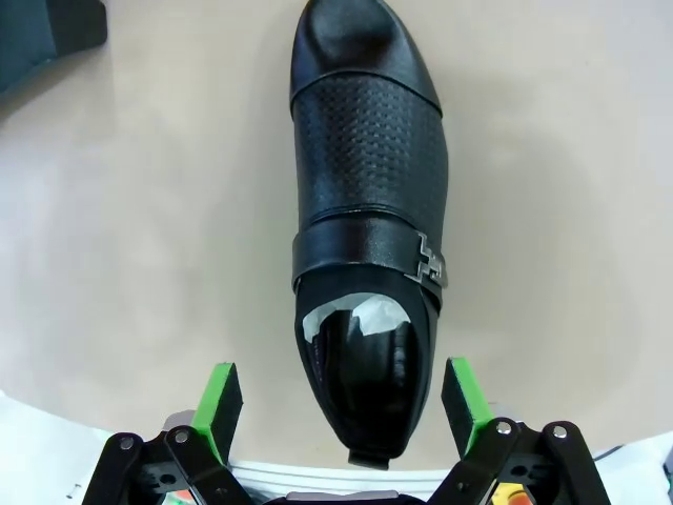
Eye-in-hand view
Guess how far point column 45, row 42 is from the lens. I need it in cm. Just the number.
17.9
How much distance separates the camera from the shoe located at column 363, row 231 (cm)? Just the number.
16.7
how far is point column 463, row 308 from the shoe located at column 363, row 231 in real life
I need it in cm. Just the number.
12.7
How far into the scene is point column 619, row 399, counting from the camera (cm)? Just the number.
25.7
